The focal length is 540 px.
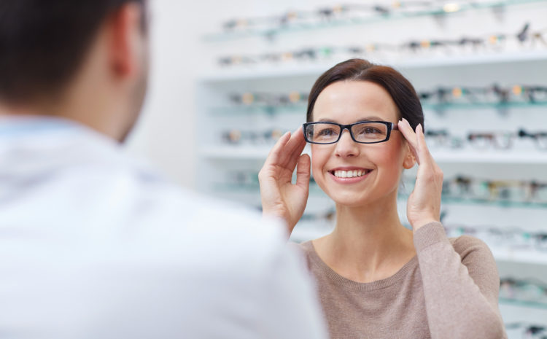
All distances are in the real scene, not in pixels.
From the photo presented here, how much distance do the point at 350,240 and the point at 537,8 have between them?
2.11 metres

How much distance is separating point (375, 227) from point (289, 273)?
96 cm

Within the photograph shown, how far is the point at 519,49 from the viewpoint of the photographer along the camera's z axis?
2828mm

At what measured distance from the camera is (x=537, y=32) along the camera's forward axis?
2770 mm

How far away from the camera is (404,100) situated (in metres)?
1.43

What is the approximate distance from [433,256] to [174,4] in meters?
3.05

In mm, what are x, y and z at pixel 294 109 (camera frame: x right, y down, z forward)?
(134, -384, 3449)

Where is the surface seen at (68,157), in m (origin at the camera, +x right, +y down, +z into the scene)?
(-0.18, -0.01, 0.48)

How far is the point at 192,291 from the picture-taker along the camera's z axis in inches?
17.7

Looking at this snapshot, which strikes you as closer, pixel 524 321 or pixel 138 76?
pixel 138 76

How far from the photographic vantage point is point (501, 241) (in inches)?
109

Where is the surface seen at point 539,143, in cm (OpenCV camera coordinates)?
(139, -14, 280)

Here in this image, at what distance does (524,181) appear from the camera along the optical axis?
2803 millimetres

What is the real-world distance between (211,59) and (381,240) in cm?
284

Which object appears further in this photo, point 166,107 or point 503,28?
point 166,107

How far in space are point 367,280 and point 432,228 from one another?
0.74 ft

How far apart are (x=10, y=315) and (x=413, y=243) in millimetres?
1019

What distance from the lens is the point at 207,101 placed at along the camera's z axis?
12.2 feet

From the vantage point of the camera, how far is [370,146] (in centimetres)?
137

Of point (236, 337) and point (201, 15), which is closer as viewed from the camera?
point (236, 337)

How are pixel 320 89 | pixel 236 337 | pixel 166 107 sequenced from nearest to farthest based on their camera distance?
pixel 236 337 < pixel 320 89 < pixel 166 107

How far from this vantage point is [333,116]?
141cm

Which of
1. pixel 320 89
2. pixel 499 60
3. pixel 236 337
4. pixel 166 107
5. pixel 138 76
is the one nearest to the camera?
pixel 236 337
